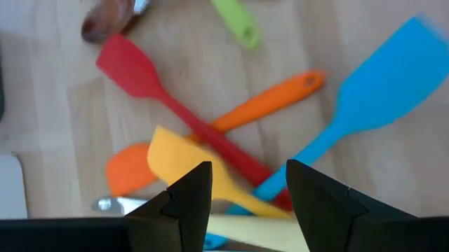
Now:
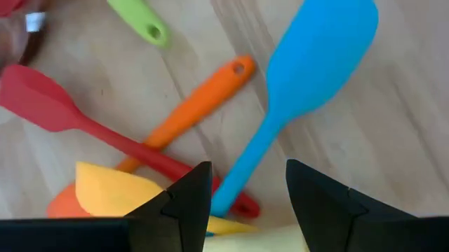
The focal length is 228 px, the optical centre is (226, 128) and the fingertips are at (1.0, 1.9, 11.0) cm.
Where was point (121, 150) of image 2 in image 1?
[189, 126]
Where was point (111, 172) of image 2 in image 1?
[184, 141]
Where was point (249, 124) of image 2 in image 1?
[306, 130]
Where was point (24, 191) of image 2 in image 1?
[91, 142]
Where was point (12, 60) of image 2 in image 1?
[114, 30]
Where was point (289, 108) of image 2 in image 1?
[352, 123]
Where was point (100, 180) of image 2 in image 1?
[173, 145]
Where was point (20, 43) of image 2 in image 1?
[124, 17]
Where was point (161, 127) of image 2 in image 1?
[227, 114]
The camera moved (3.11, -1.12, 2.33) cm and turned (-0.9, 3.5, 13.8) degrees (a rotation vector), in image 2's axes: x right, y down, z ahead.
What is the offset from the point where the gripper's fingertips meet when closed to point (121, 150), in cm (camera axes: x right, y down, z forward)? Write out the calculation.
Same point in image 1: (189, 126)
Lens distortion: small
Corrected for the turn = (189, 126) rotated by (0.9, -3.5, -13.8) degrees = (175, 133)
Disparity in x = 175 − 121 = 54 px
Pixels from centre = 175 − 226 = -51 px
Depth = (focal length × move right − pixels from centre × move ahead) / disparity = (228 × 3.11 − (-51) × 2.33) / 54 = (709.08 − (-118.83)) / 54 = 827.91 / 54 = 15.3 cm
Right of the camera = (x − centre x) × depth / focal length = (121 − 226) × 15.3 / 228 = -7.0 cm
Down from the camera = (y − centre y) × depth / focal length = (150 − 128) × 15.3 / 228 = 1.5 cm
From the fingertips = (right, down, depth) − fingertips = (-7.0, 1.5, 15.3) − (1.0, 1.9, 11.0) = (-8.0, -0.4, 4.3) cm
Would the fingertips close on that exact spot? no
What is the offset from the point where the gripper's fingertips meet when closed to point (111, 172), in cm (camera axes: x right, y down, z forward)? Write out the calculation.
Same point in image 1: (184, 141)
Lens distortion: small
Corrected for the turn = (184, 141) rotated by (0.9, -3.5, -13.8) degrees = (174, 149)
Disparity in x = 174 − 111 = 63 px
Pixels from centre = 174 − 226 = -52 px
Depth = (focal length × move right − pixels from centre × move ahead) / disparity = (228 × 3.11 − (-52) × 2.33) / 63 = (709.08 − (-121.16)) / 63 = 830.24 / 63 = 13.2 cm
Right of the camera = (x − centre x) × depth / focal length = (111 − 226) × 13.2 / 228 = -6.7 cm
Down from the camera = (y − centre y) × depth / focal length = (172 − 128) × 13.2 / 228 = 2.5 cm
From the fingertips = (right, down, depth) − fingertips = (-6.7, 2.5, 13.2) − (1.0, 1.9, 11.0) = (-7.7, 0.6, 2.2) cm
Would the fingertips close on that exact spot? no
